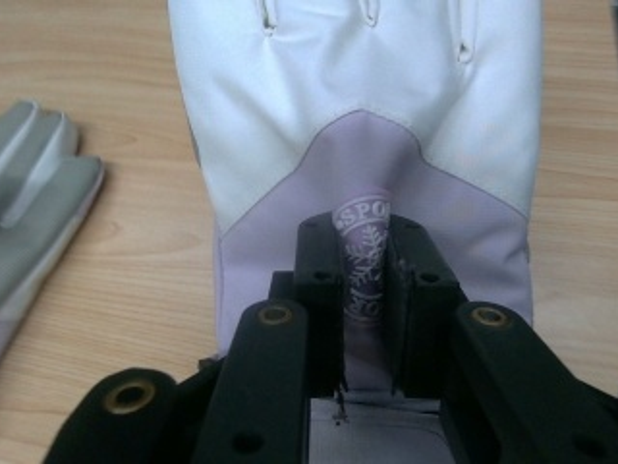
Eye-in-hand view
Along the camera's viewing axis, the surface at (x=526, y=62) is 11.4 cm out.
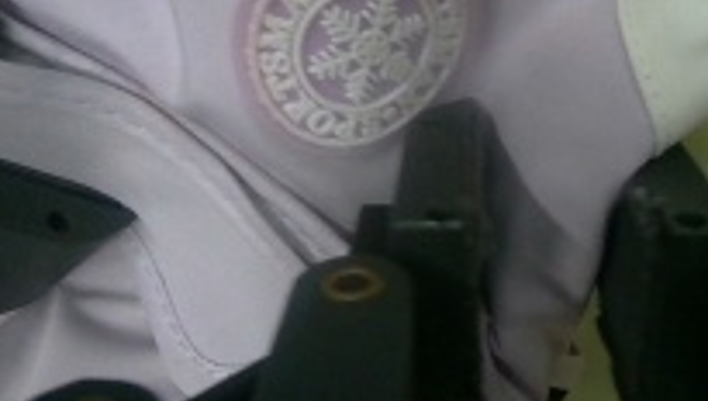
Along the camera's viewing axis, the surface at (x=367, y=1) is 8.2 cm out.
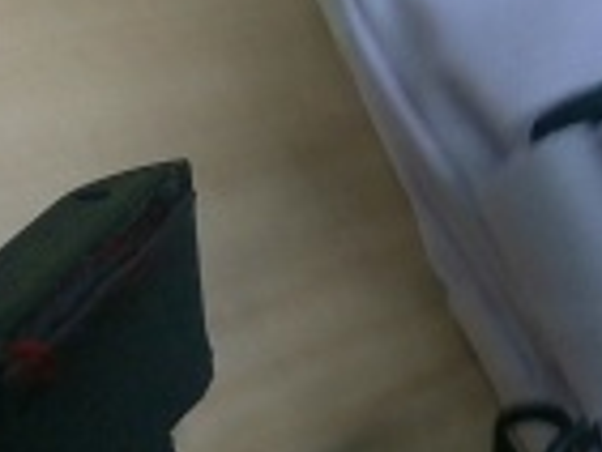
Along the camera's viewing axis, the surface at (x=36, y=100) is 14.3 cm out.
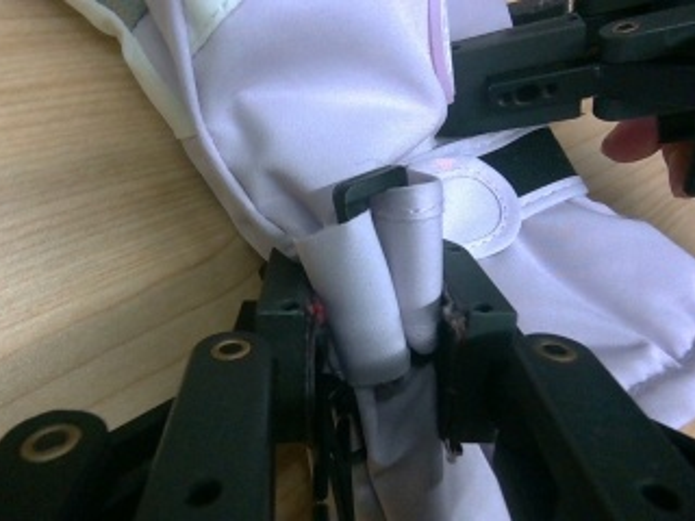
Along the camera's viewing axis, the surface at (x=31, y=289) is 10.2 cm out.
